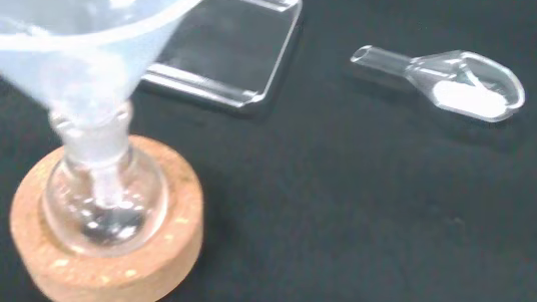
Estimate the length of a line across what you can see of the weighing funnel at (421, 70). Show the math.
True size ~ 11.0 cm
Edges: (355, 52), (524, 100)
Size in the image = sqrt((524 - 355)**2 + (100 - 52)**2) = 176 px
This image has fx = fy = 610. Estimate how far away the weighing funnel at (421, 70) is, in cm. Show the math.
Depth = focal length * true size / size in the image = 610 * 11.0 / 176 = 38.1 cm
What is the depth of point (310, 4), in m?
0.412
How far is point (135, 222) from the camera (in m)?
0.251
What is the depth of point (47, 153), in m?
0.312
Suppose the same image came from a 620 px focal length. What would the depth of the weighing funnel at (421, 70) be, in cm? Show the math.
Depth = focal length * true size / size in the image = 620 * 11.0 / 176 = 38.8 cm
